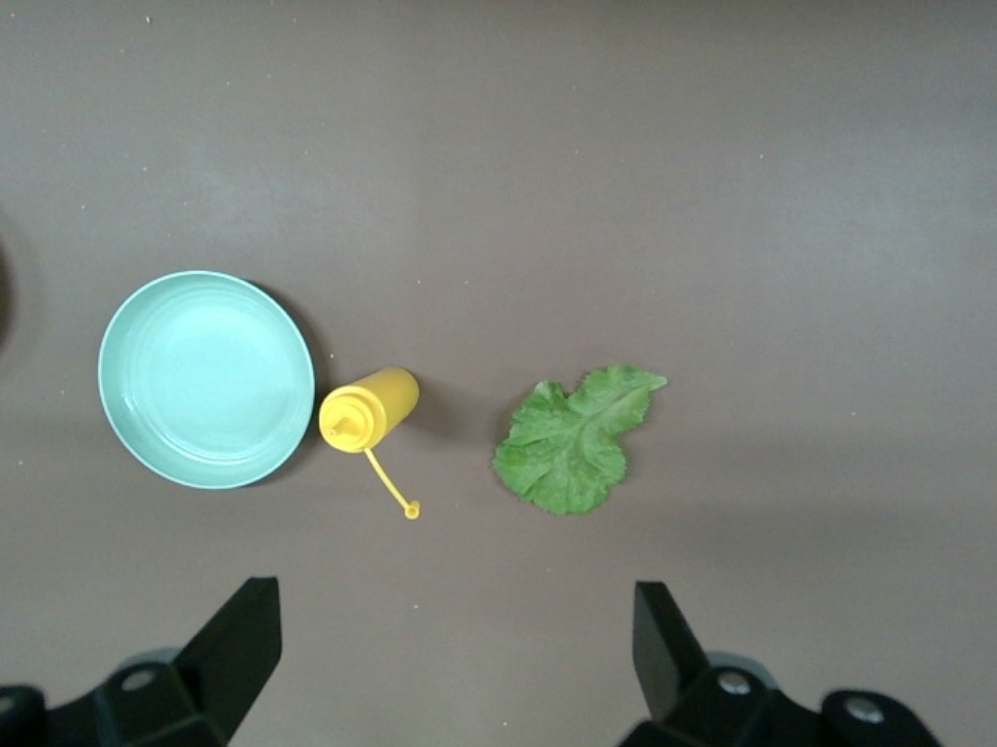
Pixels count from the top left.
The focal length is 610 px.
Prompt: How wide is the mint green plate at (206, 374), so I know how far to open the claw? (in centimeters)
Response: 19.8 centimeters

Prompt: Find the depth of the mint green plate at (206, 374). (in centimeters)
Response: 55.7 centimeters

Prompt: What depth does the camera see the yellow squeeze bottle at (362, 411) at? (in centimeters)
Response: 40.7 centimeters

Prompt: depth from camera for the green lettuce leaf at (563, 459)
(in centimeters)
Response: 55.0 centimeters

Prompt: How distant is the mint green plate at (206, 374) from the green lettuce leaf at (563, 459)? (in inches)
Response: 13.3 inches

